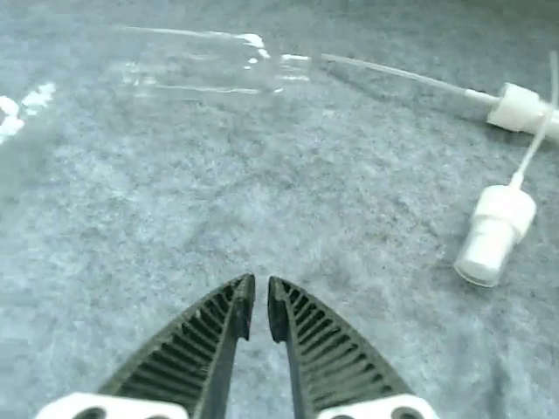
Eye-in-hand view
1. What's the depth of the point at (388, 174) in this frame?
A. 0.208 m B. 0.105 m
A. 0.208 m
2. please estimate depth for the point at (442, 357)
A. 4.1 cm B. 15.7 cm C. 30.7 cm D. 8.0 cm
B. 15.7 cm
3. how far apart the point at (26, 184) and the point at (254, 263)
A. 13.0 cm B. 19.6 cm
A. 13.0 cm
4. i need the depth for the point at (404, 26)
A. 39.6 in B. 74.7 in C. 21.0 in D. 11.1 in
D. 11.1 in
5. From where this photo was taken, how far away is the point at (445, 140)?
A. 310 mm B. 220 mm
B. 220 mm
